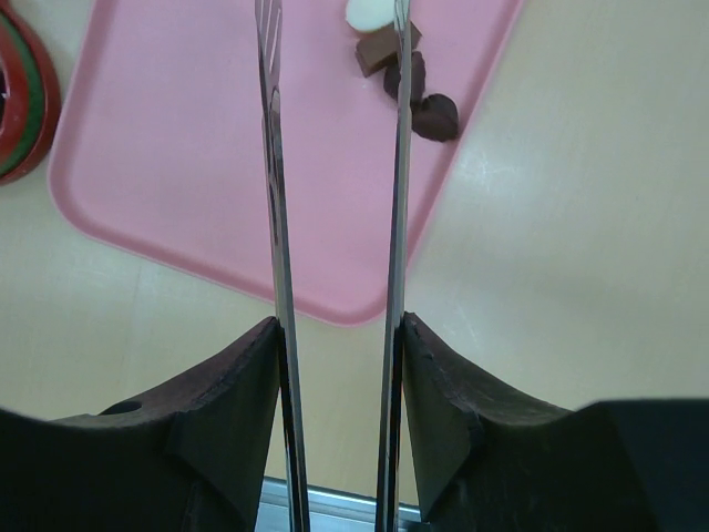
the pink tray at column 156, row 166 left-right relation to gripper: left
the dark chocolate at column 378, row 49 left-right relation to gripper: right
the dark chocolate at column 378, row 49 distance along gripper axis (metres): 0.167
TCP approach offset of the pink tray (metres): 0.137
